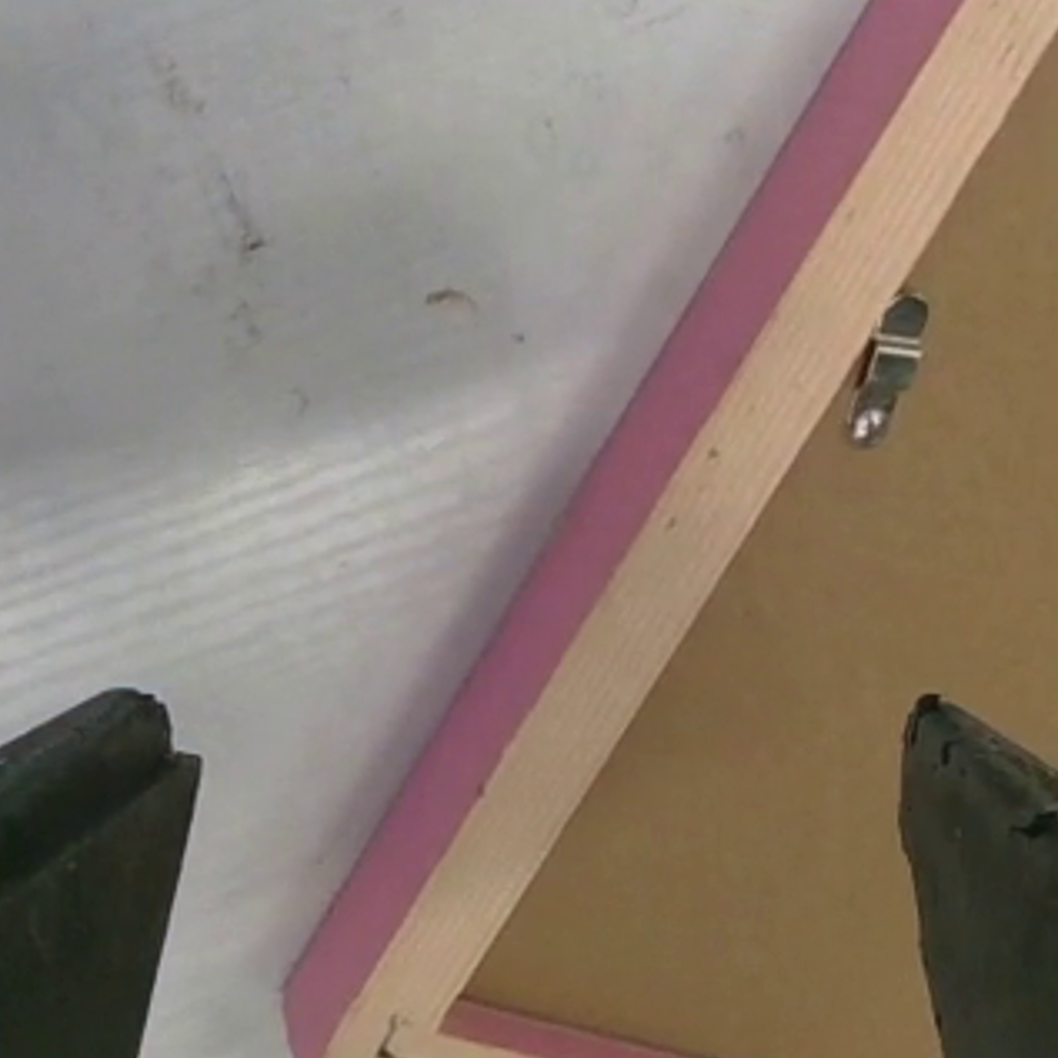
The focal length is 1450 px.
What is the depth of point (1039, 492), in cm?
23.8
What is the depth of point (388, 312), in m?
0.189
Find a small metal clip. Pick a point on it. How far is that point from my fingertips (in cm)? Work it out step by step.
Where the fingertips would meet: at (532, 727), depth ≈ 14.9 cm
Small metal clip: at (899, 335), depth ≈ 21.1 cm
Ahead = object depth − fingertip depth = 21.1 − 14.9 = 6.2 cm
Right of the fingertips ≈ 5.1 cm
Down from the fingertips ≈ -5.0 cm
Total distance = √(ahead² + right² + down²) = √(6.2² + 5.1² + (-5.0)²) = 9.5 cm
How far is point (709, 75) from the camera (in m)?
0.192
